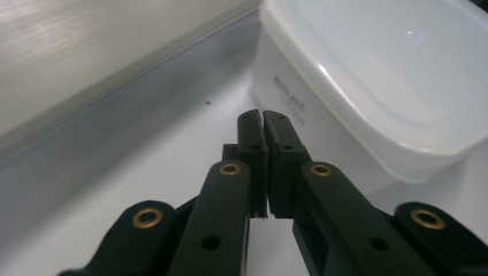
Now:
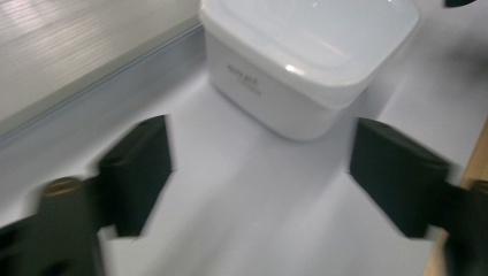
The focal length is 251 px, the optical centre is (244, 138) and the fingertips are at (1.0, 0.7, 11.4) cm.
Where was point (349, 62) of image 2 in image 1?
[431, 124]
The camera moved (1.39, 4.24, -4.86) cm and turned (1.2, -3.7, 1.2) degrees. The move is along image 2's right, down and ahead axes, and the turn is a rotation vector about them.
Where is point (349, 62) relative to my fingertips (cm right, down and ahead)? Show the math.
Same point in image 1: (431, 124)
Lens distortion: small
Without the rotation = (431, 124) rotated by (-1.2, 3.7, -1.2) degrees = (457, 124)
Shift in x = 457 - 349 = 108 px
Pixels from centre = 457 - 244 = 213 px
Depth = (focal length * move right - pixels from centre * move ahead) / shift = (251 * 1.39 - 213 * (-4.86)) / 108 = (348.89 - (-1035.18)) / 108 = 1384.07 / 108 = 12.8 cm
Right of the camera = (x - centre x) * depth / focal length = (349 - 244) * 12.8 / 251 = 5.4 cm
Down from the camera = (y - centre y) * depth / focal length = (62 - 138) * 12.8 / 251 = -3.9 cm
Offset = (right, down, depth) - fingertips = (5.4, -3.9, 12.8) - (1.0, 0.7, 11.4) = (4.4, -4.6, 1.4) cm
Would closing now pinch that exact spot? no
